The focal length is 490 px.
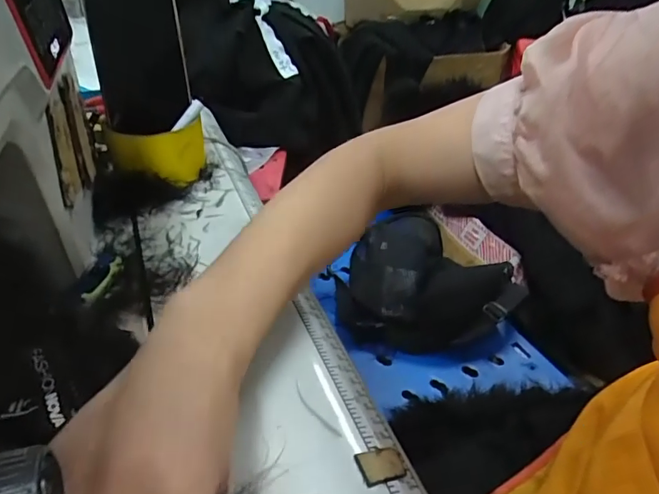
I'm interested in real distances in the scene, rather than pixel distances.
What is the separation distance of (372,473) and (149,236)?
0.253m

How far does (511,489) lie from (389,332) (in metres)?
0.307

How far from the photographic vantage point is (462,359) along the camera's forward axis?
0.687 m

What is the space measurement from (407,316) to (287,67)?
2.661 feet

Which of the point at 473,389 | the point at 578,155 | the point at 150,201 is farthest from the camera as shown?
the point at 473,389

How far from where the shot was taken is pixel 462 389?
639mm

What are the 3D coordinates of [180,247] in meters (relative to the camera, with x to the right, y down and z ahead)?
(-0.117, 0.001, 0.384)

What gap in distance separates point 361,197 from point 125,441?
0.705 ft

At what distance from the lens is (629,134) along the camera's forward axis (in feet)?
0.761

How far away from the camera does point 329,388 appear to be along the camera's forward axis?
0.283m

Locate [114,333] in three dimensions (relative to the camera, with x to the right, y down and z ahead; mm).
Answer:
(-129, 52, 292)

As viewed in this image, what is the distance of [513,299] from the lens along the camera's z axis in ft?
2.300

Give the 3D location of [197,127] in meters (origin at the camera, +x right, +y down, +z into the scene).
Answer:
(-0.119, -0.107, 0.440)

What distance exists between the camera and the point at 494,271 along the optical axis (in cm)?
72.2

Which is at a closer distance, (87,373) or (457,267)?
(87,373)

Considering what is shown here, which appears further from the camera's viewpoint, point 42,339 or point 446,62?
point 446,62

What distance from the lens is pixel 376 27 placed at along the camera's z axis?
2025mm

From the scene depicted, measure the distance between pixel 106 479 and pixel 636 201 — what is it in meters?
0.264

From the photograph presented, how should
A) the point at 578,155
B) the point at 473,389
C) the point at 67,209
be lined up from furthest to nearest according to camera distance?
the point at 473,389 → the point at 67,209 → the point at 578,155

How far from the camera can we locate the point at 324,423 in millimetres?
265

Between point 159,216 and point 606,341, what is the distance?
28.19 inches

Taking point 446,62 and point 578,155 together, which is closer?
point 578,155

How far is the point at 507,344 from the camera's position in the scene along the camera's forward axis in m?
0.703
